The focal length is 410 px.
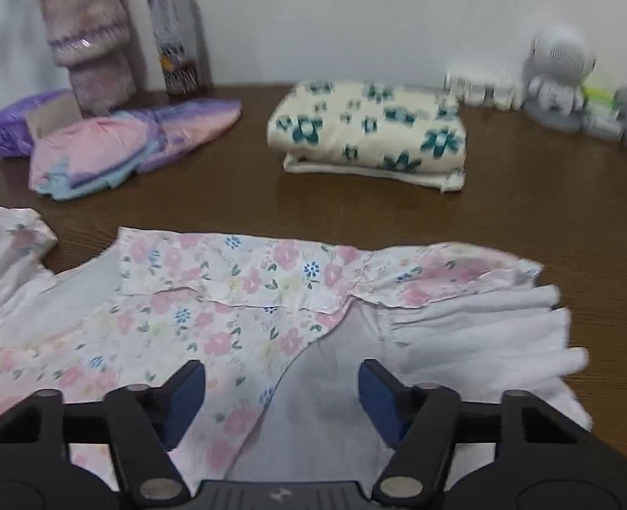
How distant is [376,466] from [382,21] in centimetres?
53.2

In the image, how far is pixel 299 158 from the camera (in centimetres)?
36.5

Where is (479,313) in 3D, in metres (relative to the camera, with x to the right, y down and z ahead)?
(0.094, 0.032, 0.218)

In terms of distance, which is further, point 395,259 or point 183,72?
point 183,72

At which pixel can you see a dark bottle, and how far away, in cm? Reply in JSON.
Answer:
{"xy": [179, 40], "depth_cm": 50.7}

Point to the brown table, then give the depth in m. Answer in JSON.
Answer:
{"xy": [615, 249], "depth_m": 0.277}

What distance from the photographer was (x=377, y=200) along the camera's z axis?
33.4 cm

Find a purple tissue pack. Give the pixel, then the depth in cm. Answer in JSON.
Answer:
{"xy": [14, 125], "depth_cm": 43.5}

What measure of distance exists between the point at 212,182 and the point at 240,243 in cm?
12.5

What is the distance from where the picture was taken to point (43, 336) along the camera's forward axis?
23.7 centimetres

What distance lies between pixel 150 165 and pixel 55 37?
0.33 meters

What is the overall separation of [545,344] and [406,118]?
0.726 feet

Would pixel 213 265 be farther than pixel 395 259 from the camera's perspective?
Yes

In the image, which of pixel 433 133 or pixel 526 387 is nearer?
pixel 526 387

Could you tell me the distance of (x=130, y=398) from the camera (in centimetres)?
8.2

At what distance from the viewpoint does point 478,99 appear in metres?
0.48

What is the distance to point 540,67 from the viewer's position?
0.43 meters

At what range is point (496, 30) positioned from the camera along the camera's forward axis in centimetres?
45.7

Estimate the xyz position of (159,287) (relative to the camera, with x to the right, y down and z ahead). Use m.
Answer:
(-0.103, 0.021, 0.262)

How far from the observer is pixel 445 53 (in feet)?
1.65
